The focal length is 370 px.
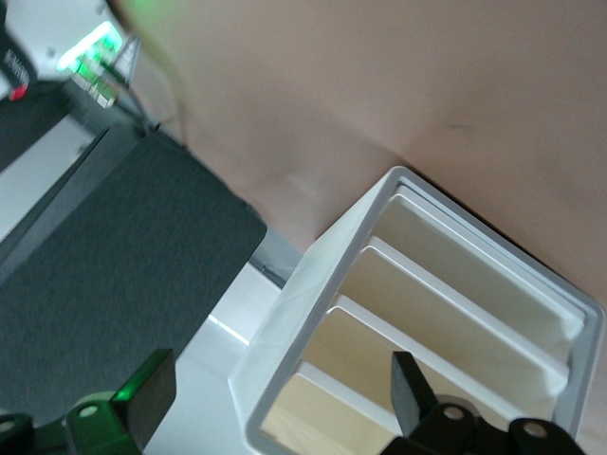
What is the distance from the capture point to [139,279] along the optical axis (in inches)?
97.89

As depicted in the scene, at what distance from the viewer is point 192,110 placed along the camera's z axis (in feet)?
1.801

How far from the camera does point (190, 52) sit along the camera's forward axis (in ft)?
1.415

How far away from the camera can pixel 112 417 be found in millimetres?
101

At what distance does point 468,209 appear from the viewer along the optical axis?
0.386 m

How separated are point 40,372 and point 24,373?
0.076 meters

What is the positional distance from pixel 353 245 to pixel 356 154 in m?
0.127

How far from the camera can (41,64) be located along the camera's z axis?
1.352 ft

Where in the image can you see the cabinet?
(275, 333)

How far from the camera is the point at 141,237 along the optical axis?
2.506 meters

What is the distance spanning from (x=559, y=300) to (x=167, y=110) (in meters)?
0.603

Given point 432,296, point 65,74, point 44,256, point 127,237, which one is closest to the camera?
point 432,296

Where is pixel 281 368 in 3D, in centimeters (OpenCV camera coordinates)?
(-2.0, 11.0, 29.5)

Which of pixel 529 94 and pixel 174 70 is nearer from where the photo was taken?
pixel 529 94

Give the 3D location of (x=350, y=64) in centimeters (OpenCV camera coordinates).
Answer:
(3.8, -14.4, 31.6)

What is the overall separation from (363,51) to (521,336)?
1.017 feet

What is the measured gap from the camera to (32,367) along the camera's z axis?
2.149 metres

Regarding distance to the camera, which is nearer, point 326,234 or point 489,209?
point 489,209
